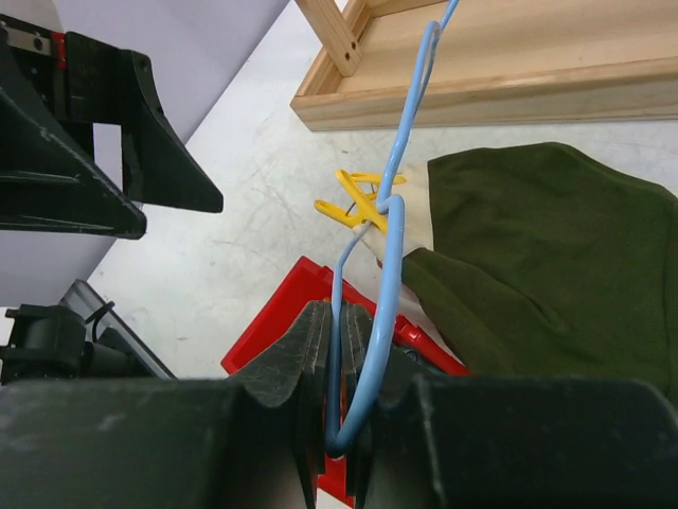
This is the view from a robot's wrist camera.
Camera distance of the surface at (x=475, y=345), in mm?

Roughly 308 mm.

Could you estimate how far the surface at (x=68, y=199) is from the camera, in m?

Around 0.195 m.

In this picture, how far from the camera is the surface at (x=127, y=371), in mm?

522 mm, roughly.

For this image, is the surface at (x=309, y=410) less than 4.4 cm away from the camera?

nope

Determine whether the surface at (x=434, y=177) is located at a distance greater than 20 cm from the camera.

yep

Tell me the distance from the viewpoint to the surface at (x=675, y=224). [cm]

The camera is 28.9 cm from the surface at (x=675, y=224).

